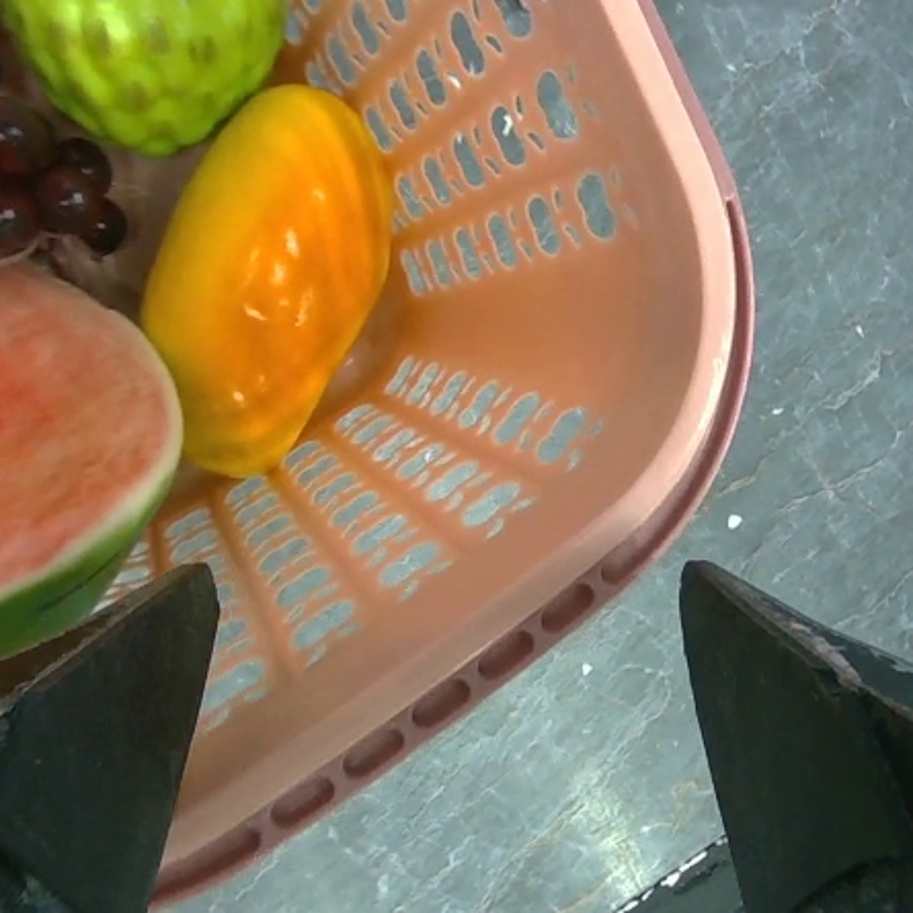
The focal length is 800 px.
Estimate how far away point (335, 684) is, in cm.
15.3
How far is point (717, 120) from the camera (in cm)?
33.9
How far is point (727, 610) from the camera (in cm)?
12.1
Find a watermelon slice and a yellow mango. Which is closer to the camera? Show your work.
Watermelon slice: at (3, 421), depth ≈ 18.0 cm
Yellow mango: at (271, 259), depth ≈ 22.1 cm
Comparison: 18.0 < 22.1
Answer: watermelon slice
